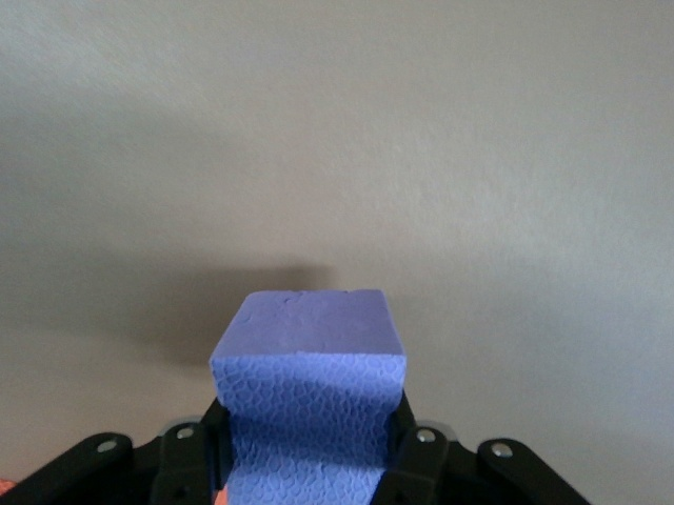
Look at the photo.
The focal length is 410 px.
The depth of the spot at (554, 209) is 9 in.
The depth of the spot at (470, 243) is 9 in.
The depth of the spot at (316, 84) is 8 in.
